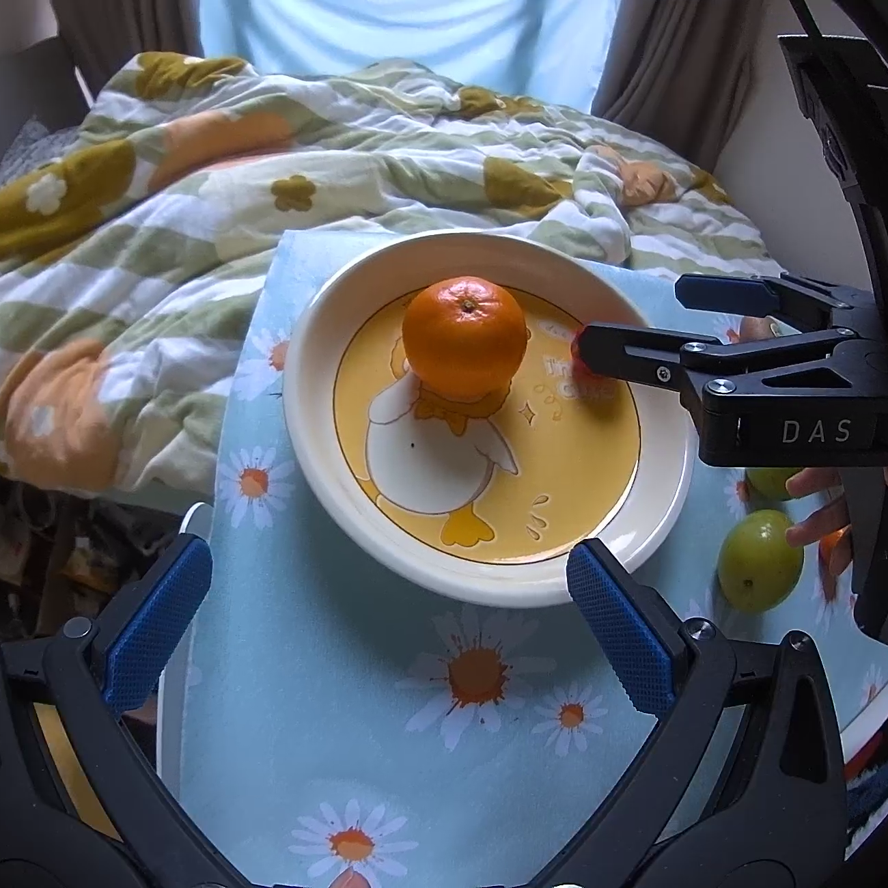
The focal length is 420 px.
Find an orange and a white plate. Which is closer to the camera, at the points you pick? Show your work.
Orange: pixel (464, 328), depth ~ 17.2 cm
White plate: pixel (411, 263), depth ~ 22.6 cm
Compare the depths: 17.2 < 22.6
Closer to the camera: orange
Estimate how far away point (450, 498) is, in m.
0.183
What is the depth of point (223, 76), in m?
0.579
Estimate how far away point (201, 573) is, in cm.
9.9
